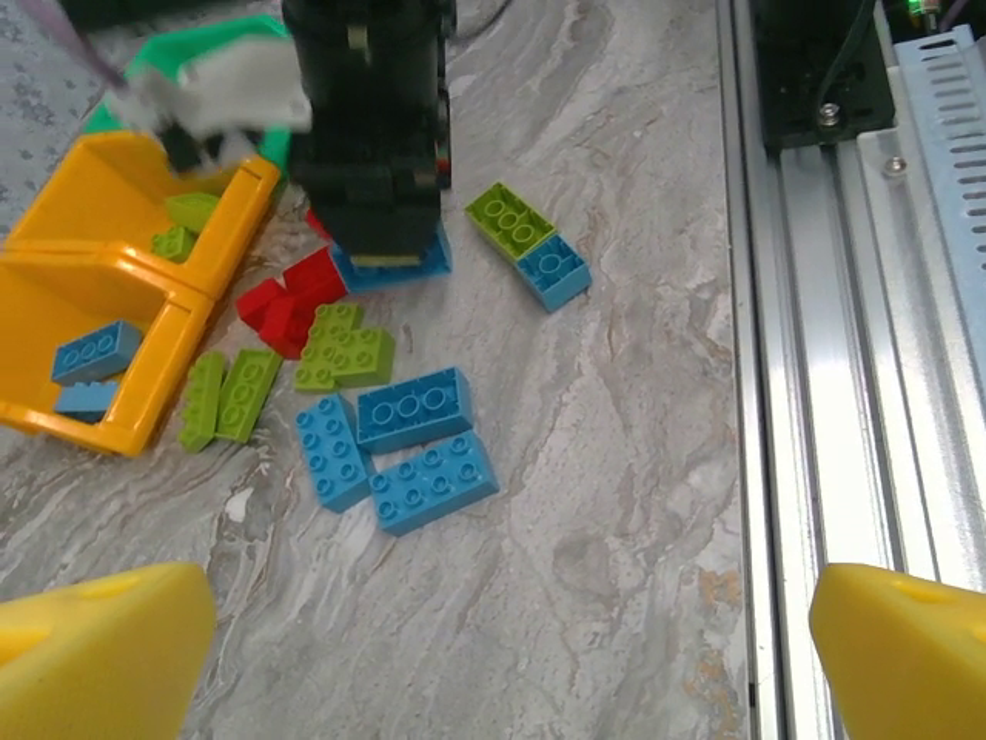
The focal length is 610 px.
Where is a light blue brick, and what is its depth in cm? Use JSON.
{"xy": [450, 477], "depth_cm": 31.7}
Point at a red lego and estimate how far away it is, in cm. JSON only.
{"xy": [254, 301], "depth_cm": 40.9}
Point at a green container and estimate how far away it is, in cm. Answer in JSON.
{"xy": [165, 53], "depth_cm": 54.5}
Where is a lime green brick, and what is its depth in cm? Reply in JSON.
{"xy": [509, 222], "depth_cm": 38.9}
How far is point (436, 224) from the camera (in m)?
0.290
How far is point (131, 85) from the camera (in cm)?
24.8
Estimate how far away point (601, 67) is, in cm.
45.2
